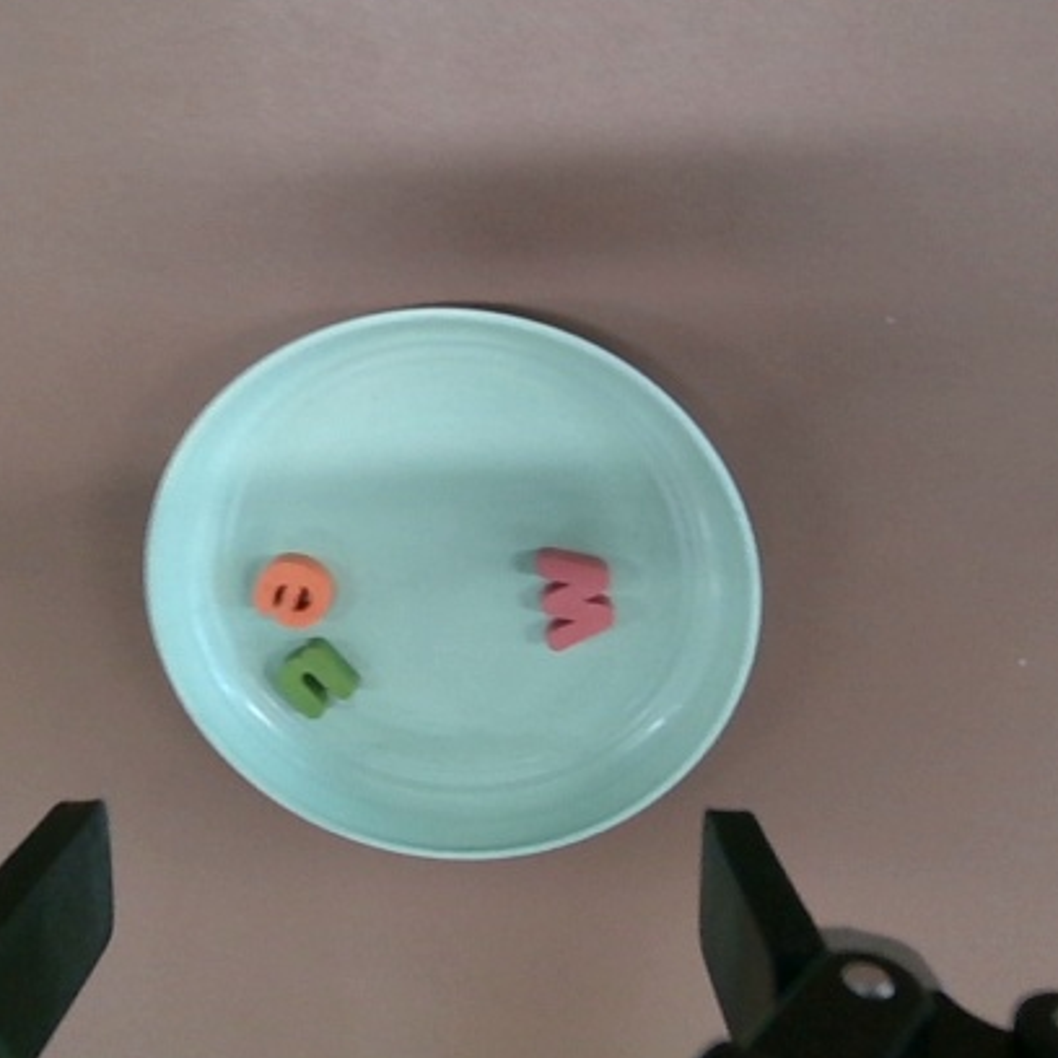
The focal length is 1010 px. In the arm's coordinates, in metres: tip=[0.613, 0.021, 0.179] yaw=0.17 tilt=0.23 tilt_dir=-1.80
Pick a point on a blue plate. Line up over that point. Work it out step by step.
Blue plate: at (426, 447)
Going straight down, the gripper lands at: (489, 473)
Offset right in the image ≈ -0.021 m
Offset up in the image ≈ 0.010 m
Image right, in the arm's axes = (cos(yaw), sin(yaw)) = (cos(0.17), sin(0.17)) = (0.986, 0.169)
Image up, in the arm's axes = (-sin(yaw), cos(yaw)) = (-0.169, 0.986)
Move = offset right × image right + offset up × image up = -0.021 × (0.986, 0.169) + 0.010 × (-0.169, 0.986) = (-0.022, 0.006) m
Goal = tip + move = (0.613, 0.021) + (-0.022, 0.006) = (0.591, 0.027) m
Length of the move = √((-0.022)² + 0.006²) = 0.023 m
Lined up before moving (within 0.02 m)? 0.023 ≥ 0.02, so no
